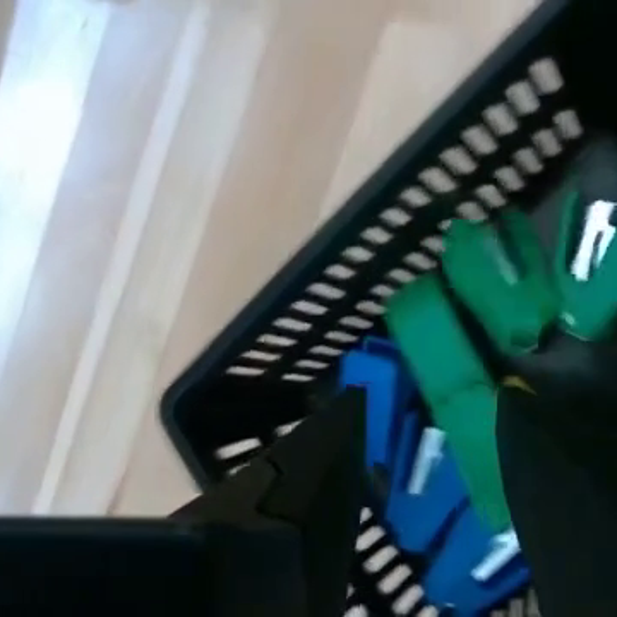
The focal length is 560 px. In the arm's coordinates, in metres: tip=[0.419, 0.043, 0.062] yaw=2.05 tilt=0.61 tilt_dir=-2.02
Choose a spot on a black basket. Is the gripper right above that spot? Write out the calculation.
Black basket: at (611, 77)
Going straight down, the gripper lands at: (480, 404)
Error right in the image ≈ 0.037 m
Error up in the image ≈ 0.079 m
Image right, in the arm's axes = (cos(yaw), sin(yaw)) = (cos(2.05), sin(2.05)) = (-0.461, 0.887)
Image up, in the arm's axes = (-sin(yaw), cos(yaw)) = (-0.887, -0.461)
Move = error right * image right + error up * image up = 0.037 * (-0.461, 0.887) + 0.079 * (-0.887, -0.461) = (-0.087, -0.004) m
Goal = tip + move = (0.419, 0.043) + (-0.087, -0.004) = (0.332, 0.039) m
Length of the move = sqrt((-0.087)^2 + (-0.004)^2) = 0.087 m
Lined up (within 0.02 m)? 0.087 >= 0.02, so no
